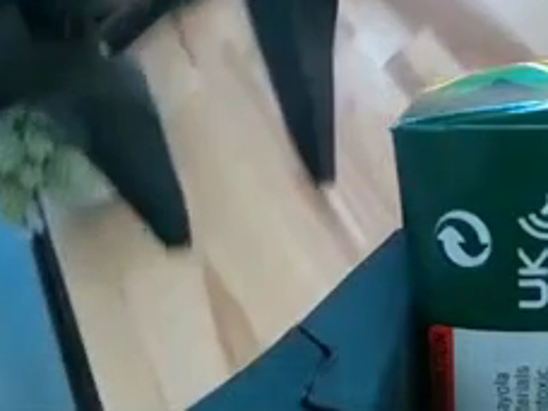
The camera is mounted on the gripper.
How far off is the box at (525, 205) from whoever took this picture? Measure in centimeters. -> The camera is 7.3 centimeters from the box at (525, 205).
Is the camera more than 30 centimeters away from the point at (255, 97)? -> Yes.
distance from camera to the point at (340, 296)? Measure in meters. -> It's about 0.081 meters away.
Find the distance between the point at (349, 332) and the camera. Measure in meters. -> Approximately 0.073 meters.
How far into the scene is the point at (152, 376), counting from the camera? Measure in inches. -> Somewhere near 23.8 inches.
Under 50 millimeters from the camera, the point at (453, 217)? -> No.
